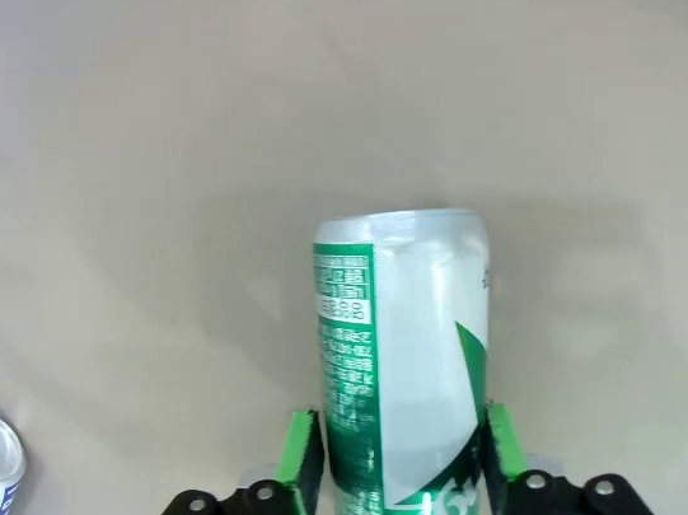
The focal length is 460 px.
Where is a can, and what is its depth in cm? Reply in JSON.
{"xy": [402, 276], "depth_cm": 11.3}
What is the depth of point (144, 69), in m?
0.16
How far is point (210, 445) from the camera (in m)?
0.19
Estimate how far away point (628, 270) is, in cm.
16.2
